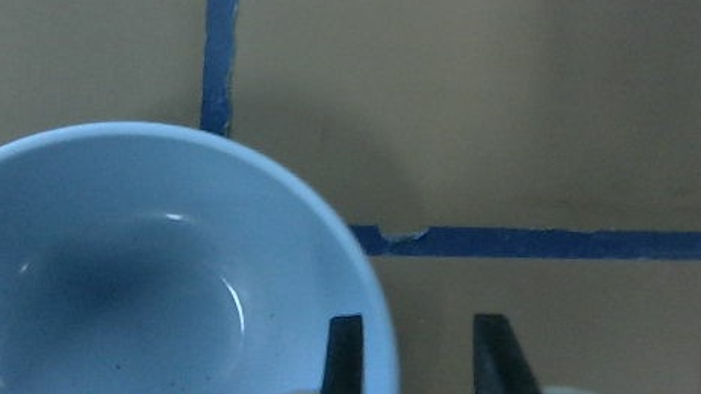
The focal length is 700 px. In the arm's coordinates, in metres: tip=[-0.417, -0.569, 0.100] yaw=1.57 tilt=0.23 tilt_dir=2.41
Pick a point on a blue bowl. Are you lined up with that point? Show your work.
Blue bowl: at (96, 287)
Going straight down, the gripper lands at: (359, 284)
Error right in the picture ≈ -0.088 m
Error up in the picture ≈ 0.005 m
Picture right, in the arm's axes = (cos(yaw), sin(yaw)) = (cos(1.57), sin(1.57)) = (0.001, 1.000)
Picture up, in the arm's axes = (-sin(yaw), cos(yaw)) = (-1.000, 0.001)
Move = error right × picture right + error up × picture up = -0.088 × (0.001, 1.000) + 0.005 × (-1.000, 0.001) = (-0.005, -0.088) m
Target = tip + move = (-0.417, -0.569) + (-0.005, -0.088) = (-0.422, -0.657) m
Distance to move = √((-0.005)² + (-0.088)²) = 0.088 m
Lined up (within 0.02 m)? 0.088 ≥ 0.02, so no
